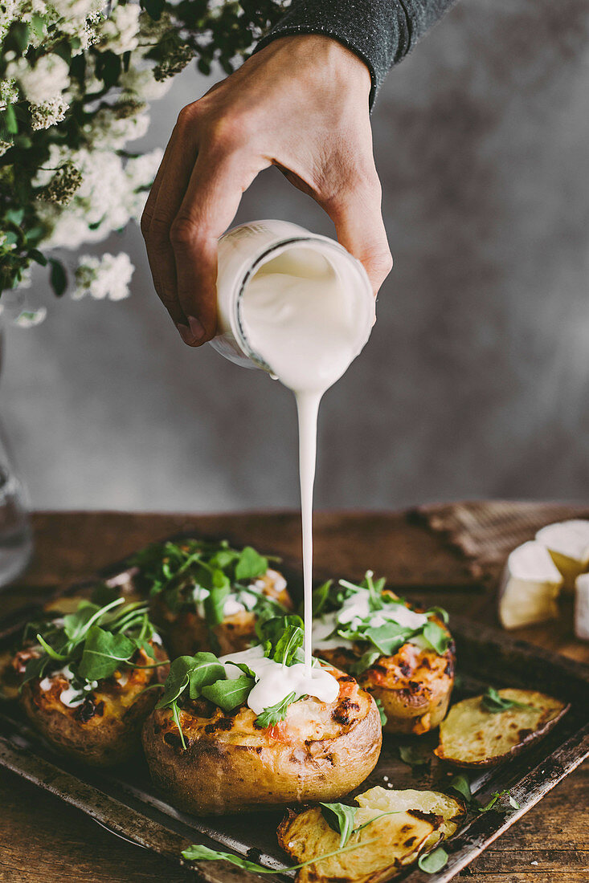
depth of the slice of cheese located at <529, 587>
[mm]
695
From the camera, how far is the green leaf garnish located at <255, 866> (mm)?
488
What's the z-distance of the crispy potato chip located at <496, 729> from the camera (mm)?
571
I want to know how far point <280, 285> is from the camera. [mm]
523
